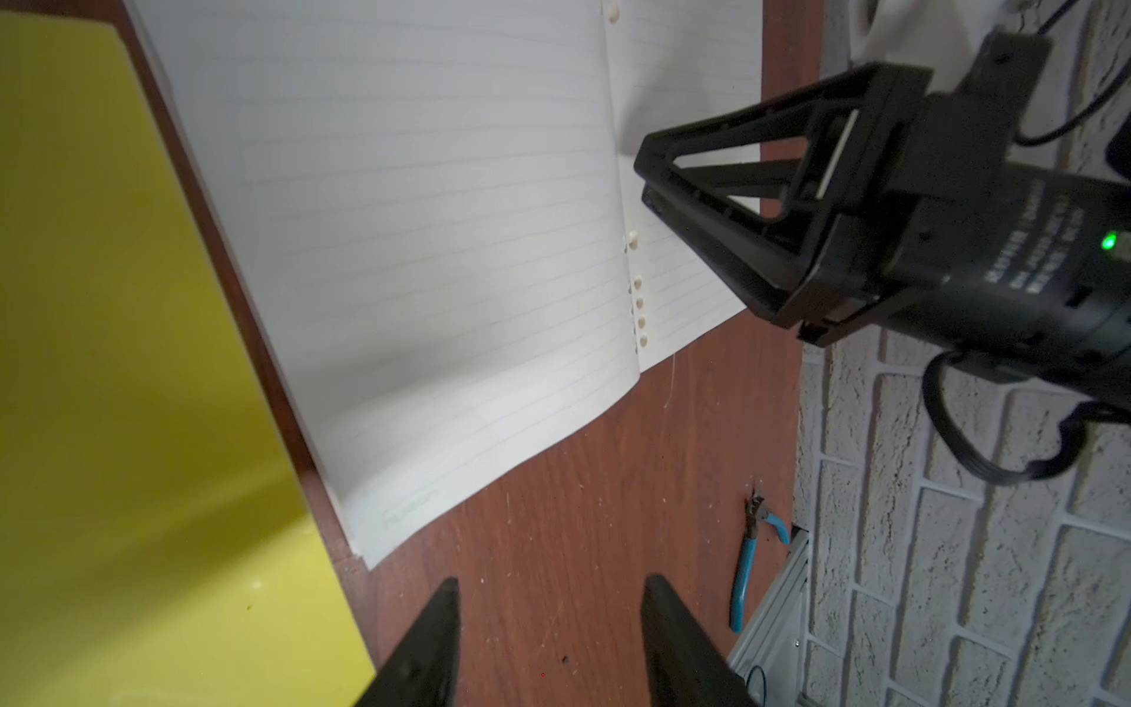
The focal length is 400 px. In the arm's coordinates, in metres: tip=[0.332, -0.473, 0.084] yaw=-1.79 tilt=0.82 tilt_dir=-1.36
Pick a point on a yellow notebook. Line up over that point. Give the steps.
Yellow notebook: pixel (171, 592)
Spot straight below the gripper: (435, 491)
Error right in the picture ~ -0.068 m
Error up in the picture ~ 0.000 m
Picture right, in the arm's axes = (cos(yaw), sin(yaw)) = (cos(-1.79), sin(-1.79)) = (-0.217, -0.976)
Picture up, in the arm's axes = (-sin(yaw), cos(yaw)) = (0.976, -0.217)
Move = error right * picture right + error up * picture up = -0.068 * (-0.217, -0.976) + 0.000 * (0.976, -0.217) = (0.015, 0.066) m
New position = tip + move = (0.332, -0.473) + (0.015, 0.066) = (0.347, -0.407) m
Length of the move = sqrt(0.015**2 + 0.066**2) = 0.068 m
Lined up before moving (within 0.02 m)? 0.068 >= 0.02, so no
